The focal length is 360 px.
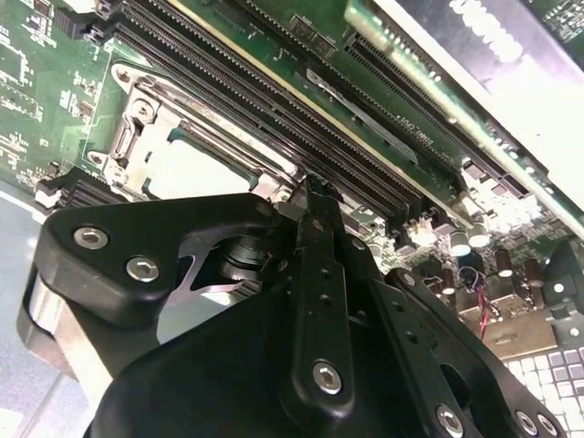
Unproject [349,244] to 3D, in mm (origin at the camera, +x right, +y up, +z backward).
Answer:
(20, -9, -122)

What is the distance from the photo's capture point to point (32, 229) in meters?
0.206

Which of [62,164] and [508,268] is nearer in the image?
[508,268]

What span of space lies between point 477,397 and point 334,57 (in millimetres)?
107

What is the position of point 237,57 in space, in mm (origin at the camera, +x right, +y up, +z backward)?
(-18, 55, -124)

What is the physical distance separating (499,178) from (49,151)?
8.06 inches

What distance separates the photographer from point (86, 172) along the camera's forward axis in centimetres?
18.7

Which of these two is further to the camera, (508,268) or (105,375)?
(508,268)

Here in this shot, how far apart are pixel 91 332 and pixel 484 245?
0.155m

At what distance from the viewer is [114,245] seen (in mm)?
71

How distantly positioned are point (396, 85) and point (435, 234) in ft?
0.215

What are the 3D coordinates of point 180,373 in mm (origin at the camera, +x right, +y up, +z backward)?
(-18, -26, -59)

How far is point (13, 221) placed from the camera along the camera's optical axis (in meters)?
0.202

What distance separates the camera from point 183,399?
0.182ft

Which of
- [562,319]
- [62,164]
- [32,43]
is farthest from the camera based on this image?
[62,164]

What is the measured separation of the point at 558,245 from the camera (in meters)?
0.162

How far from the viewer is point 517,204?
150 millimetres

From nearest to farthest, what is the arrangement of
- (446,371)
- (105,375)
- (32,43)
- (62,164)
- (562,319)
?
(105,375) < (446,371) < (32,43) < (562,319) < (62,164)

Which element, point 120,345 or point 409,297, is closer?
point 120,345

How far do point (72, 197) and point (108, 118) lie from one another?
0.178ft

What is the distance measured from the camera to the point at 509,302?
0.570ft

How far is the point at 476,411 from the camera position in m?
0.083

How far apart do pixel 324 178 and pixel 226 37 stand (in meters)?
0.079
